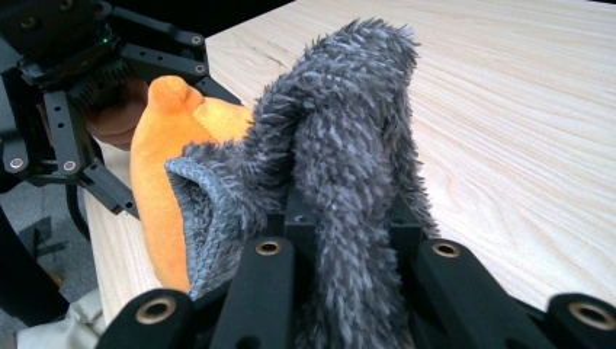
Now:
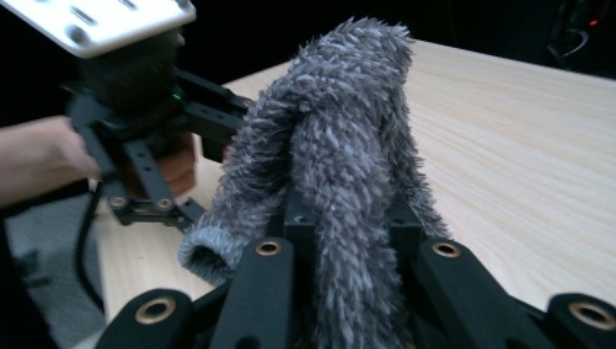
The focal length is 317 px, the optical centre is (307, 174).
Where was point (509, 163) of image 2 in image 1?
[505, 101]
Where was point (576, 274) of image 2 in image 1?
[565, 208]
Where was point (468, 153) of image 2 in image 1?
[462, 93]
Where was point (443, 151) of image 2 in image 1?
[436, 93]
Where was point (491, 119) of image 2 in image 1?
[489, 57]
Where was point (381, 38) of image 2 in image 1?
moved
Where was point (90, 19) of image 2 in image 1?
out of view
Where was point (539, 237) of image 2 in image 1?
[531, 174]
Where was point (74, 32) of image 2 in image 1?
out of view
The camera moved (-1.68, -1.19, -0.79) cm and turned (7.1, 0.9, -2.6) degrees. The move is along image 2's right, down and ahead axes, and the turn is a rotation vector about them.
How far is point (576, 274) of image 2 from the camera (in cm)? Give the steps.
In image 1: (565, 208)
Lens distortion: small
Without the rotation = (565, 208) rotated by (-7.1, -0.9, 2.6) degrees = (560, 260)
Parallax in x = 560 - 576 = -16 px
Pixels from centre = 560 - 307 = 253 px
Depth = (focal length * move right - pixels from centre * move ahead) / parallax = (317 * (-1.68) - 253 * (-0.79)) / (-16) = (-532.56 - (-199.87)) / (-16) = -332.69 / (-16) = 20.8 cm
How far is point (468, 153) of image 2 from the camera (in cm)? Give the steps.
In image 1: (462, 93)
Lens distortion: small
Without the rotation = (462, 93) rotated by (-7.1, -0.9, 2.6) degrees = (455, 141)
Parallax in x = 455 - 468 = -13 px
Pixels from centre = 455 - 307 = 148 px
Depth = (focal length * move right - pixels from centre * move ahead) / parallax = (317 * (-1.68) - 148 * (-0.79)) / (-13) = (-532.56 - (-116.92)) / (-13) = -415.64 / (-13) = 32.0 cm
